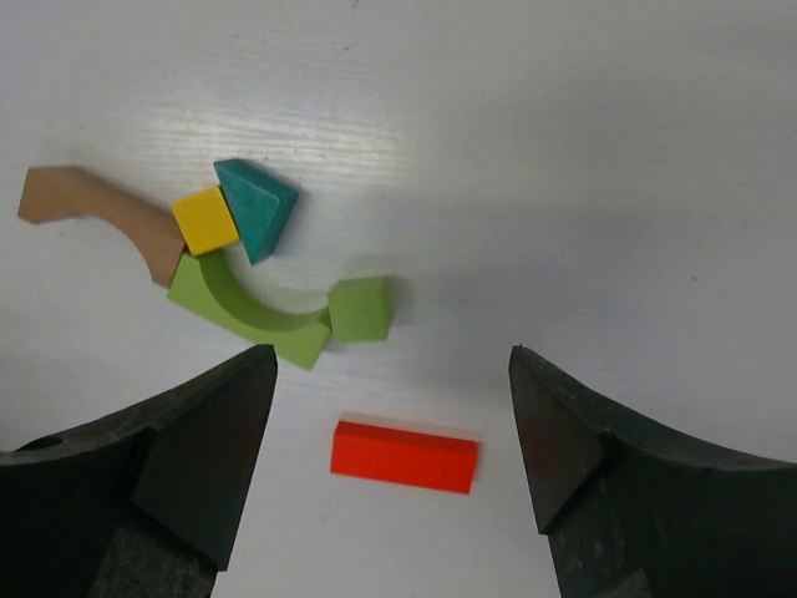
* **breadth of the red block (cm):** 2.7
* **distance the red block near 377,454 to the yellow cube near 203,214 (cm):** 14.4
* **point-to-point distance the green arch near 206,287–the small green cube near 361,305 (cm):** 7.2
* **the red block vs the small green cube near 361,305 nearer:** small green cube
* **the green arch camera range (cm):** 22.1
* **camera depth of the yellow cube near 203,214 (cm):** 21.1
